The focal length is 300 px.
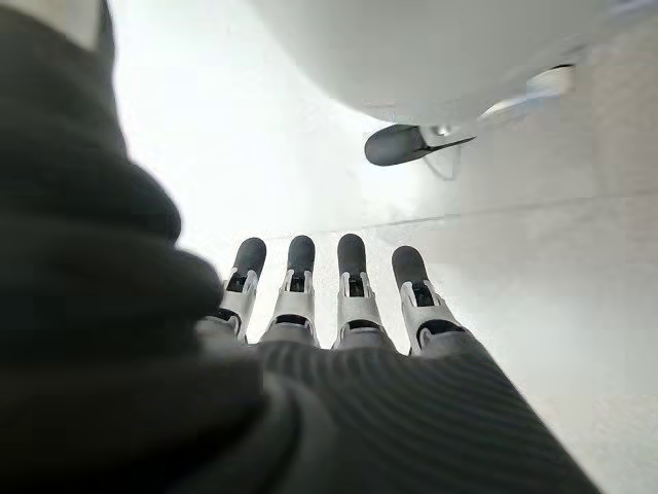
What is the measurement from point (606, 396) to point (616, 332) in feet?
0.271

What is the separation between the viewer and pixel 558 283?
439 millimetres

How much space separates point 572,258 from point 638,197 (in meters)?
0.107

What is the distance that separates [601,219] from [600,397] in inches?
9.02

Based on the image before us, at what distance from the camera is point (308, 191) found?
560 millimetres

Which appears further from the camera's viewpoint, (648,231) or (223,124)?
(223,124)

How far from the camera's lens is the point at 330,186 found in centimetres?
54.3

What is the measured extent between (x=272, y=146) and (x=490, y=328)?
474mm

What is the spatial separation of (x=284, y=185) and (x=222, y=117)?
173mm

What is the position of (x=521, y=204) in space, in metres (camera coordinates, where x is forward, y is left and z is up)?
(0.443, -0.317, 0.065)

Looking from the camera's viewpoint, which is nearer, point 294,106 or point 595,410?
point 595,410

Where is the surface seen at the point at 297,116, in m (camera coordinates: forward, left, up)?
(0.529, 0.009, 0.229)

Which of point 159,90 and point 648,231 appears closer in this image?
point 648,231

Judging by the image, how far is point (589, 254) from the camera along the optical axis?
419mm

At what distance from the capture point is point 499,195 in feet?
1.481

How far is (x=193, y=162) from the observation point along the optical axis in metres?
0.633

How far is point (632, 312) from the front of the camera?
386 millimetres

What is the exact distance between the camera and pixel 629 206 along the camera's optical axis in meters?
0.390

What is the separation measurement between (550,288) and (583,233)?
88 mm

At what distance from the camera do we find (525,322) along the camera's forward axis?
1.491 feet

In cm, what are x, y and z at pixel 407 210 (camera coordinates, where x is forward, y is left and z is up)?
(50.8, -17.4, 6.5)
